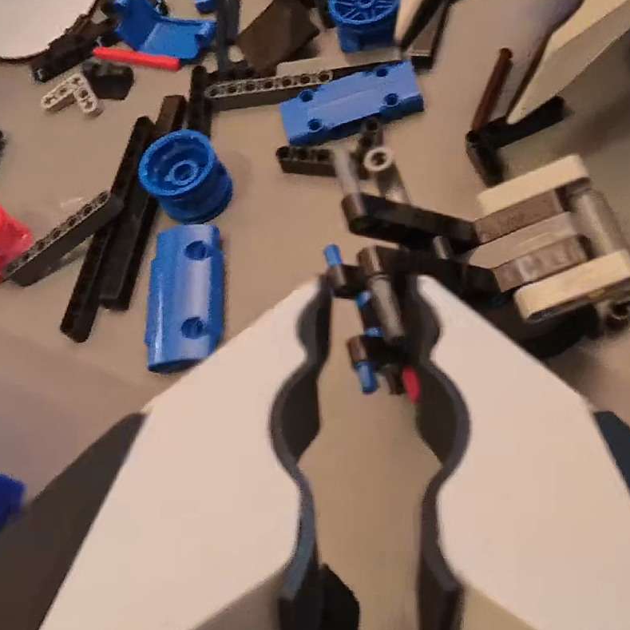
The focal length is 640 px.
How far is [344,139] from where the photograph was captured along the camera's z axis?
267 millimetres

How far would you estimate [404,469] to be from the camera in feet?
0.653

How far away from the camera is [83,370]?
0.248m

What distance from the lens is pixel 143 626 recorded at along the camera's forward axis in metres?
0.066

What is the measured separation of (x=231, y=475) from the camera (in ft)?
0.275

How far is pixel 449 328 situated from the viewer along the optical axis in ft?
0.367

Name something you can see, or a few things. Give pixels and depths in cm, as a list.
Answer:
- half-built chassis (536, 250): 16.8 cm
